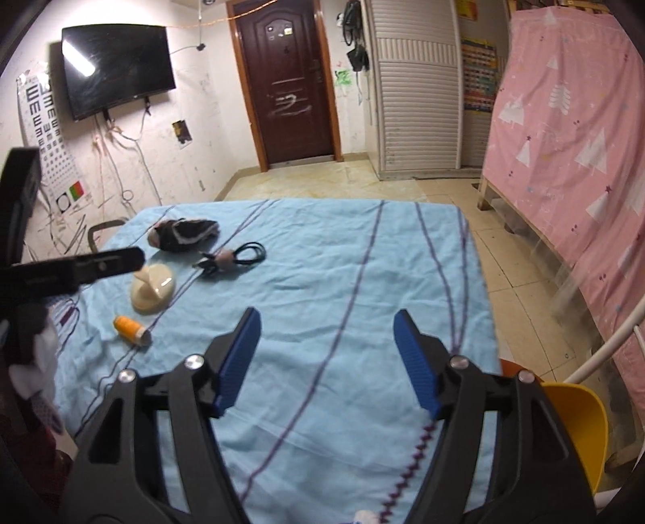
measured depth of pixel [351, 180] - 84 inches.
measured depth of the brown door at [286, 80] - 81 inches.
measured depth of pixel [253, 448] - 4 inches.
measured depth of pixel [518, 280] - 41 inches.
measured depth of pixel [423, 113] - 65 inches.
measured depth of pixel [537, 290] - 38 inches.
